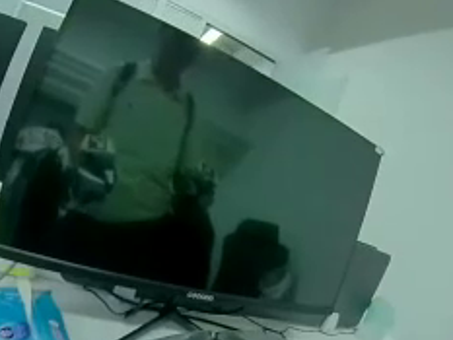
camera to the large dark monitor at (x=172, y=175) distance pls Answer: Its depth is about 0.397 metres.
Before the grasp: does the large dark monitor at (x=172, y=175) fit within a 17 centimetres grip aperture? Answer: no
